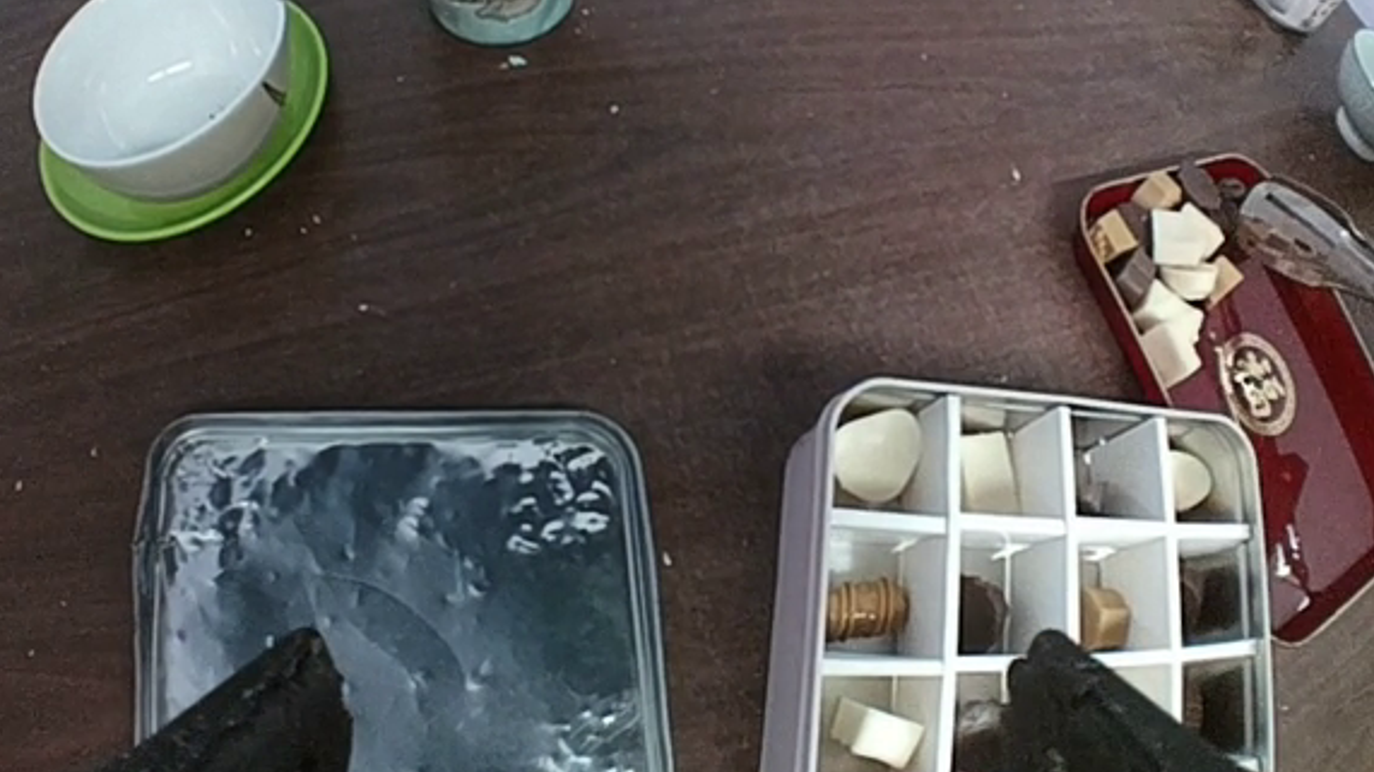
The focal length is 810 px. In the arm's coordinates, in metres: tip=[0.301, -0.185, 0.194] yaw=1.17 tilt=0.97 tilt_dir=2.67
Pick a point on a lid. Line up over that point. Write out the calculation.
Lid: pixel (407, 607)
Spot straight below the gripper: (617, 700)
Error right in the picture ≈ -0.074 m
Error up in the picture ≈ 0.027 m
Picture right, in the arm's axes = (cos(yaw), sin(yaw)) = (cos(1.17), sin(1.17)) = (0.390, 0.921)
Picture up, in the arm's axes = (-sin(yaw), cos(yaw)) = (-0.921, 0.390)
Move = error right · picture right + error up · picture up = -0.074 · (0.390, 0.921) + 0.027 · (-0.921, 0.390) = (-0.054, -0.058) m
New position = tip + move = (0.301, -0.185) + (-0.054, -0.058) = (0.247, -0.243) m
Length of the move = √((-0.054)² + (-0.058)²) = 0.079 m
Lined up before moving (within 0.02 m)? 0.079 ≥ 0.02, so no
